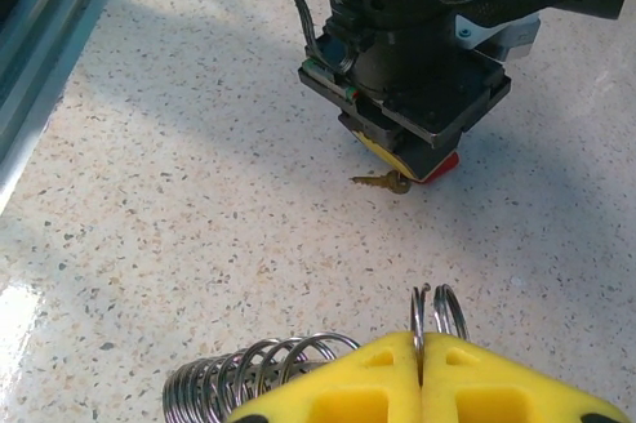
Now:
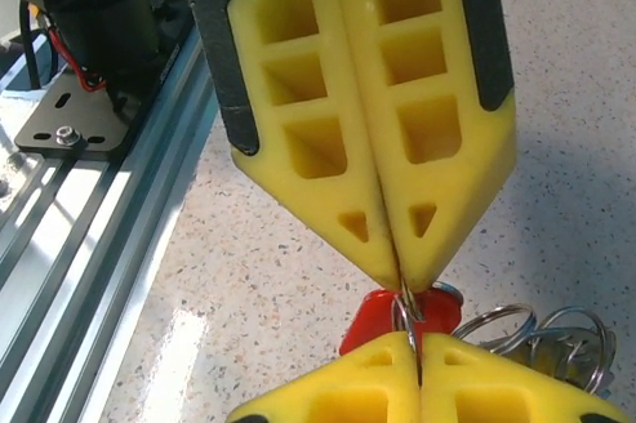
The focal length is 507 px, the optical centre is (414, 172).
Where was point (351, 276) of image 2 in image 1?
[239, 206]
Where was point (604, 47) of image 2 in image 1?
hidden
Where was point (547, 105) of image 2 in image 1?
hidden
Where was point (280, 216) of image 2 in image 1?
[163, 145]
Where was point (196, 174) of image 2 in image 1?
[63, 96]
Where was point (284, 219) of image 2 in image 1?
[167, 148]
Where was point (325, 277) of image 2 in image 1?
[212, 206]
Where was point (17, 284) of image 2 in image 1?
out of view
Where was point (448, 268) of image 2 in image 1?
[337, 203]
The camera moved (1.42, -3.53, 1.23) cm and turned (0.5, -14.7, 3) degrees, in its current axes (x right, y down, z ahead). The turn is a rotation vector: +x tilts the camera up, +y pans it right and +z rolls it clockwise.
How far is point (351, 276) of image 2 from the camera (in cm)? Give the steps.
Same point in image 1: (239, 206)
Lens distortion: small
With the camera's turn undone = (239, 206) rotated by (-0.5, 14.7, -3) degrees = (377, 214)
Parallax in y = 214 - 276 = -62 px
Pixels from centre = 214 - 172 = 42 px
Depth = (focal length * move down - pixels from centre * move ahead) / parallax = (507 * (-3.53) - 42 * 1.23) / (-62) = (-1789.71 - 51.66) / (-62) = -1841.37 / (-62) = 29.7 cm
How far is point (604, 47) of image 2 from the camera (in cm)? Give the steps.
Same point in image 1: hidden, so can't triangulate
Estimated depth ≈ 46.3 cm
